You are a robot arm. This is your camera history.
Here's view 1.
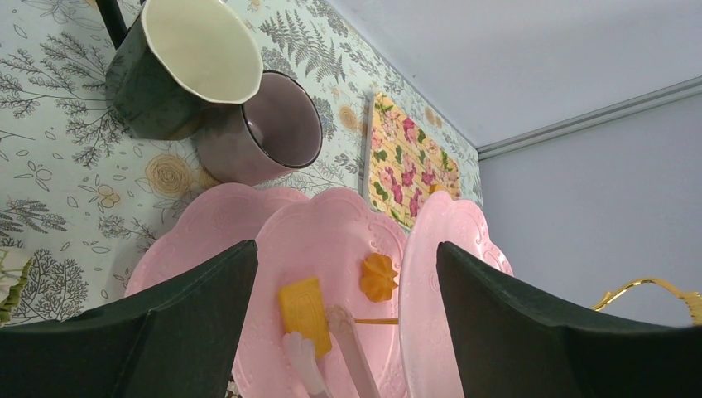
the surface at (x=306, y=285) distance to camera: 0.249 m
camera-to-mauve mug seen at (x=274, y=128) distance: 0.366 m
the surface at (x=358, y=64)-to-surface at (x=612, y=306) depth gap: 0.118 m
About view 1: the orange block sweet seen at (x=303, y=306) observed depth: 0.245 m
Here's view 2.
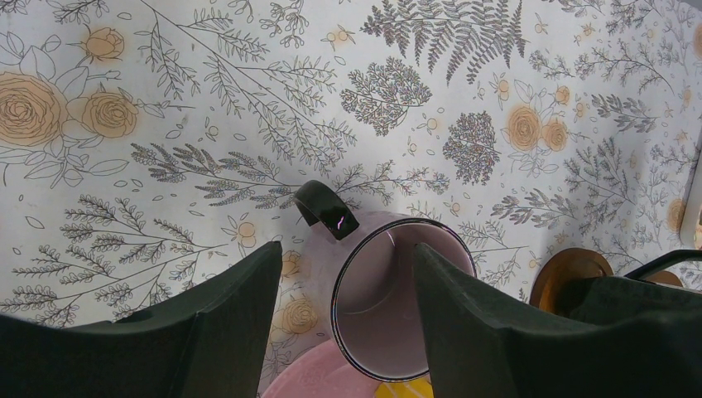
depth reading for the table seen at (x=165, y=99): 0.215 m
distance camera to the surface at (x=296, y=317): 0.256 m
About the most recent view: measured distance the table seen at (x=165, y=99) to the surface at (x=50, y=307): 0.137 m
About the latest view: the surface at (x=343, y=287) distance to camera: 0.259 m
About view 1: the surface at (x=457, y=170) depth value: 0.765 m
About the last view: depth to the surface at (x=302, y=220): 0.251 m
